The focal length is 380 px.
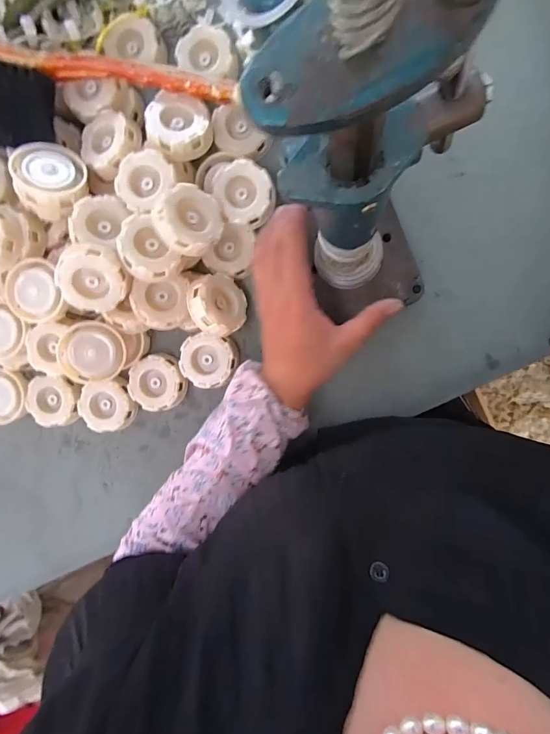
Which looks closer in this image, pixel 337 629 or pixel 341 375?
pixel 337 629

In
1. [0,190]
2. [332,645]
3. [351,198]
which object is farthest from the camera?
[0,190]

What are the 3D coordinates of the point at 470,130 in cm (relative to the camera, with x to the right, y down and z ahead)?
(18.9, -22.7, 36.1)

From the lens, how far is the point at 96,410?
1.448 ft

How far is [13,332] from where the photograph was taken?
1.373 ft

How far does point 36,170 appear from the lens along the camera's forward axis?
1.222 feet

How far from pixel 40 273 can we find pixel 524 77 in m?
0.491

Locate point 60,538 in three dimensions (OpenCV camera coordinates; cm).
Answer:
(-25.5, 20.5, 47.0)

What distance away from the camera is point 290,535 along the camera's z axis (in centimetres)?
27.0

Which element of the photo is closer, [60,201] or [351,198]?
[351,198]

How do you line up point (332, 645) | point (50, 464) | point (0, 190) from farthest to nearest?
1. point (50, 464)
2. point (0, 190)
3. point (332, 645)

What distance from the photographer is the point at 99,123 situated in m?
0.394

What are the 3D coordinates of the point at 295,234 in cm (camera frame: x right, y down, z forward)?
(1.7, -10.6, 30.4)

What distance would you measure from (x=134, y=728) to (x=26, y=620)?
544 millimetres

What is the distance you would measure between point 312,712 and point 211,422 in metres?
0.254

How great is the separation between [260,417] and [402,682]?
205mm

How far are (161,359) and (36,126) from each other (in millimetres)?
257

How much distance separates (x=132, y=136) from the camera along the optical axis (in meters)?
0.383

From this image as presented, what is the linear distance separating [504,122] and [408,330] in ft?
0.695

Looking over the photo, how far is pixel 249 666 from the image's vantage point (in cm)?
21.0

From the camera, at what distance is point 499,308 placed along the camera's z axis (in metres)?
0.381

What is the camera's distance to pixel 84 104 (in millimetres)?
398

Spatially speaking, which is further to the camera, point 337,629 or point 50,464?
point 50,464
